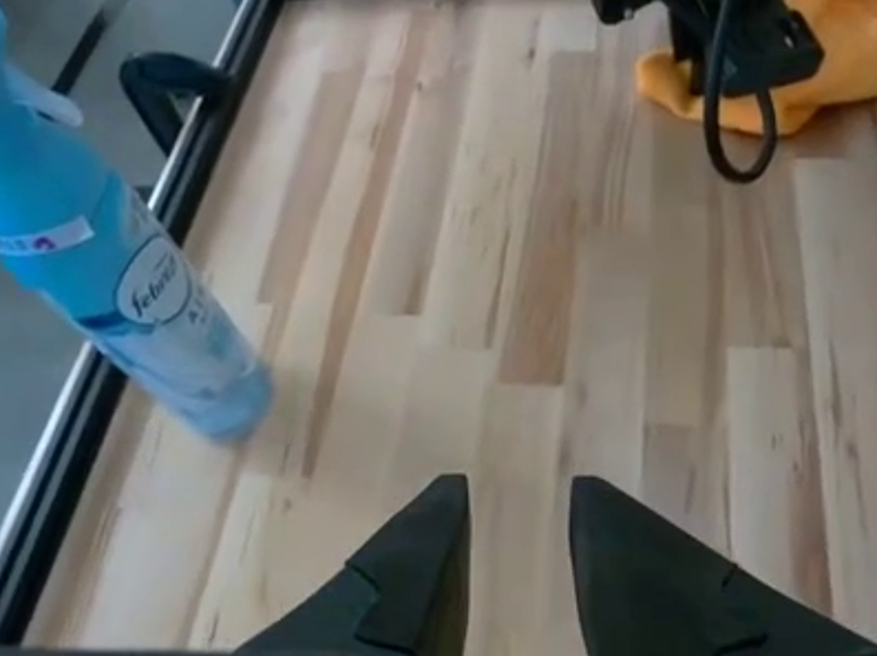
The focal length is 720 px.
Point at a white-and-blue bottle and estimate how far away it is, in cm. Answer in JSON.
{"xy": [71, 230], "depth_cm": 27.3}
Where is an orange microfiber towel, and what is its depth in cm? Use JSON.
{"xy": [862, 49], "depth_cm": 45.4}
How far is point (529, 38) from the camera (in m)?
0.554
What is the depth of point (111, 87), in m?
2.097
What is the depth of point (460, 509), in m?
0.092
